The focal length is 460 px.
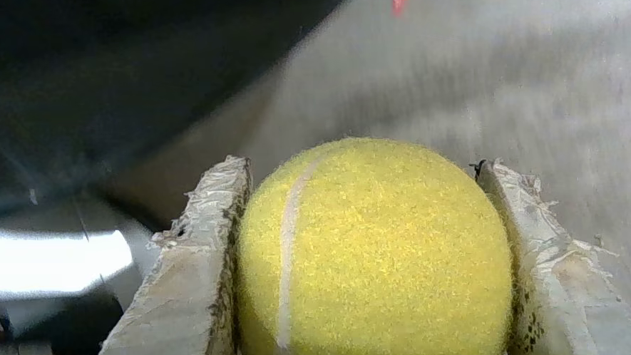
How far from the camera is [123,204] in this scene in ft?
2.263

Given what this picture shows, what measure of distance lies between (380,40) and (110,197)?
0.468 m

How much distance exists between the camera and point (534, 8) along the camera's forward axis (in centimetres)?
70.1

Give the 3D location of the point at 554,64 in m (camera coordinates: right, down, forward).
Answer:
(0.356, -0.168, 0.683)

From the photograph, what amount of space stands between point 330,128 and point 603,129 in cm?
39.8

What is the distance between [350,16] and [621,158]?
1.474ft

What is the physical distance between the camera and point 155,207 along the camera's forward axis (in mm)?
685

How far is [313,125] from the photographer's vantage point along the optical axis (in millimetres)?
689

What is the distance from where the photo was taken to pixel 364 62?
70.2 cm

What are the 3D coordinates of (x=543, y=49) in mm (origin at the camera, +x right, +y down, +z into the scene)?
(341, -191, 688)

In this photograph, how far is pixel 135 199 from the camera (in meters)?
0.689

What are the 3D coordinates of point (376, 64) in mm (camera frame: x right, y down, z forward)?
(92, -169, 700)

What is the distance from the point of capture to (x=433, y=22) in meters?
0.706

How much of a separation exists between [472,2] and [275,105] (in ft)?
1.111

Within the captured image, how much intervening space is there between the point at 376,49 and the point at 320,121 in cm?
14.0

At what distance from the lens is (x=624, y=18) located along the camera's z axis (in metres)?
0.690

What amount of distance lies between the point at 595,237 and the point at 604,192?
0.066 m

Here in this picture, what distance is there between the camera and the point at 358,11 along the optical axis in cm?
71.7
